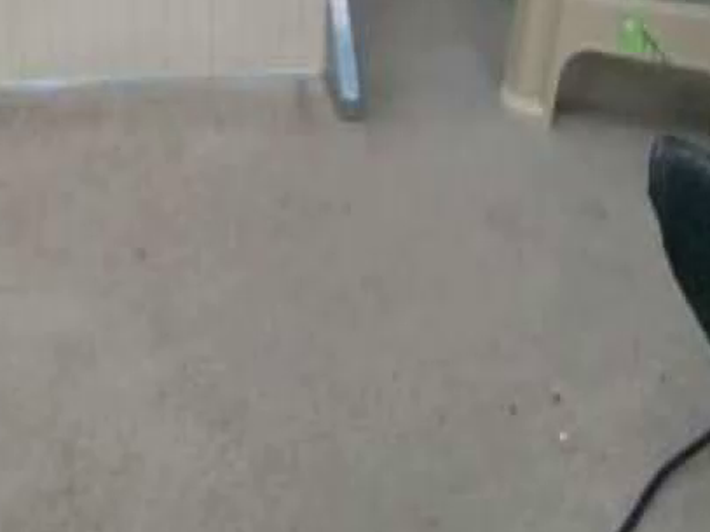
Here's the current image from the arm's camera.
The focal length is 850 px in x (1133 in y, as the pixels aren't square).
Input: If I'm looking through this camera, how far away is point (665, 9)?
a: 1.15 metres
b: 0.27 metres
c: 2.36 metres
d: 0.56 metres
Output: a
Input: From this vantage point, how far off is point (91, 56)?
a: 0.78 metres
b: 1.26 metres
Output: b
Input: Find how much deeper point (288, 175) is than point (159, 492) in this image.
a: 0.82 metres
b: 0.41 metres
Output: b
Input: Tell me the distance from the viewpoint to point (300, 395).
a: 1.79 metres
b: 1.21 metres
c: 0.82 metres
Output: c
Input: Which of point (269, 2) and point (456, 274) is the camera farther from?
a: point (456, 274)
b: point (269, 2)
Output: b
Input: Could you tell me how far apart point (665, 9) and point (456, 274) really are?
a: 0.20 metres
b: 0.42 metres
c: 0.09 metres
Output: b
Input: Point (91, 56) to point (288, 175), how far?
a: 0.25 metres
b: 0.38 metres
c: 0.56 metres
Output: b
